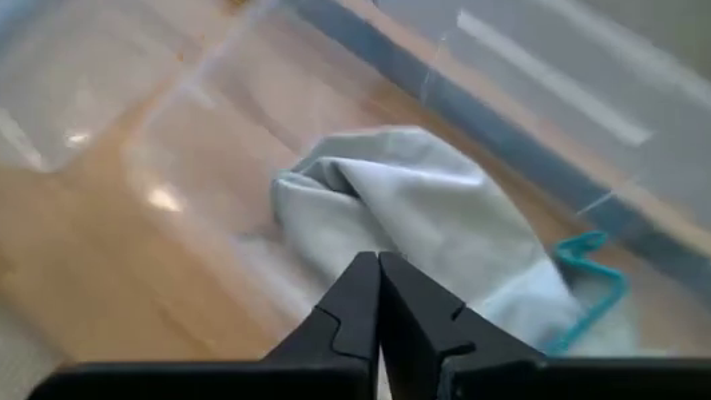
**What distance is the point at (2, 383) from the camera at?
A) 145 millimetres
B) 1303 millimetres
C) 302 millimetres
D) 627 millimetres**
C) 302 millimetres

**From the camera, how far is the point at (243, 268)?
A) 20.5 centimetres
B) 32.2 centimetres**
B) 32.2 centimetres

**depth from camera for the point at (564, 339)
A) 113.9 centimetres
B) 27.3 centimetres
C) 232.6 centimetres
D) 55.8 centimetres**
B) 27.3 centimetres

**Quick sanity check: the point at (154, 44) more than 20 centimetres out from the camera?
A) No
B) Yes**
B) Yes

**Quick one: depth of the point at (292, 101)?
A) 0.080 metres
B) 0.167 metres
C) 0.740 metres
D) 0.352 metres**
D) 0.352 metres

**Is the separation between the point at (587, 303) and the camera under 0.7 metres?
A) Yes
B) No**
A) Yes

